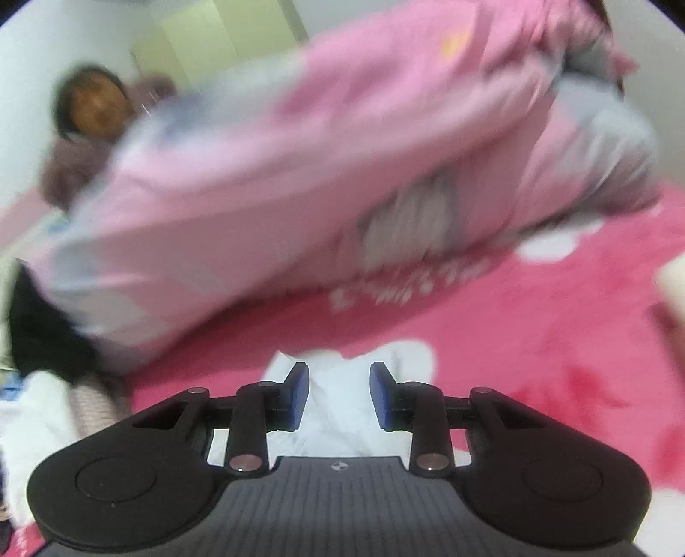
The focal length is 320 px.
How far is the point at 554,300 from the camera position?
0.987ft

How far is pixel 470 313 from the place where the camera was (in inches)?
13.26

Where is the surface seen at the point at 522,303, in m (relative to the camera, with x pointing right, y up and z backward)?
(0.201, -0.008, -0.318)

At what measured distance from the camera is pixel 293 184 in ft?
0.883

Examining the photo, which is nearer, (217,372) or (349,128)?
(349,128)

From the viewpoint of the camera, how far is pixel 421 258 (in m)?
0.414

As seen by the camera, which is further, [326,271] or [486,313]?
[326,271]

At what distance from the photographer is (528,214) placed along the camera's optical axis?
36.9 centimetres

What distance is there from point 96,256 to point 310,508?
0.386m

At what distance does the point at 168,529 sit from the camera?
0.123ft

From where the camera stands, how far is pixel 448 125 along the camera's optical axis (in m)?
0.270

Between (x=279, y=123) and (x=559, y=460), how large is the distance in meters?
0.289

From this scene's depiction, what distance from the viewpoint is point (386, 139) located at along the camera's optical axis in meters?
0.257

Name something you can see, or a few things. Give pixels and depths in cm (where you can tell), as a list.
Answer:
- person (72, 167)
- pink bedsheet (514, 343): 28.6 cm
- bundled pink quilt (300, 172): 25.8 cm

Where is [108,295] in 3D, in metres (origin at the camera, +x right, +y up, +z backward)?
(-0.297, 0.000, -0.330)

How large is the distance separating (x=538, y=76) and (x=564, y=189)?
164 mm

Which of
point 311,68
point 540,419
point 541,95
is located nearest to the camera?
point 540,419

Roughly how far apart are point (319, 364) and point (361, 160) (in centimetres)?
22.1
